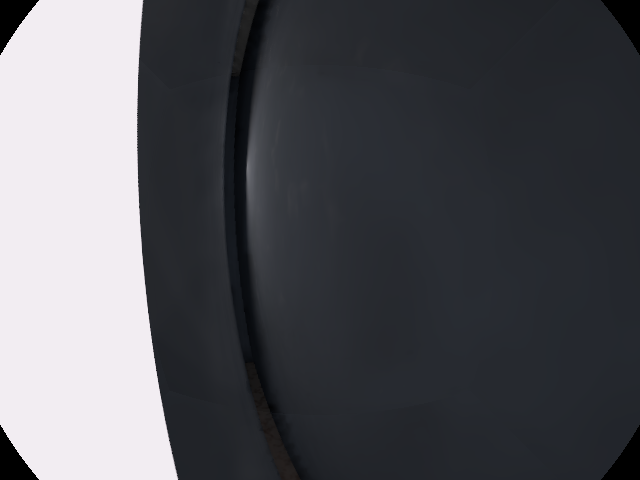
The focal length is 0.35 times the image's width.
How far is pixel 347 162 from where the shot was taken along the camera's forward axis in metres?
0.132

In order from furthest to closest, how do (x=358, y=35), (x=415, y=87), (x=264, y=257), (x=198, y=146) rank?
(x=264, y=257)
(x=358, y=35)
(x=415, y=87)
(x=198, y=146)

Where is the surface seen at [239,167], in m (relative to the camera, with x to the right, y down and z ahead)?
(-0.397, -0.357, 1.009)

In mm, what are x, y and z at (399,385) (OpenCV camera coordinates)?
(43, 79, 97)

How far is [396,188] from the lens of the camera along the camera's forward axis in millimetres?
96

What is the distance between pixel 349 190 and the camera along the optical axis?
13.3 centimetres

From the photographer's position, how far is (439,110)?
67 millimetres

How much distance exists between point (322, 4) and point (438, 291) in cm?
26.2

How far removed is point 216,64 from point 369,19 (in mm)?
98

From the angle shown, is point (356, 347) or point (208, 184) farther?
point (356, 347)

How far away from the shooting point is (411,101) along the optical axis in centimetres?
7.8

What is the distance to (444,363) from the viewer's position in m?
0.072

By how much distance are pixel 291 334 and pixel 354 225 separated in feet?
0.744

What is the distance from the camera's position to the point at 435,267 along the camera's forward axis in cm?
7.9

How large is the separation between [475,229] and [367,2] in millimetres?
153

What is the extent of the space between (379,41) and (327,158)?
0.298 ft

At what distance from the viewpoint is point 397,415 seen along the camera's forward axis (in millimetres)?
96

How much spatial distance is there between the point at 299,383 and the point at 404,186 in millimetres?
322

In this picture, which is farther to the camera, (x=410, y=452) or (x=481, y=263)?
(x=410, y=452)

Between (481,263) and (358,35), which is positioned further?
(358,35)

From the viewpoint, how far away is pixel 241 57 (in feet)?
4.378

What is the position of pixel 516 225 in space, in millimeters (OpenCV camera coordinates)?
(58, -4, 48)

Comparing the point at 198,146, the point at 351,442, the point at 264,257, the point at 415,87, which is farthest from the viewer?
the point at 264,257
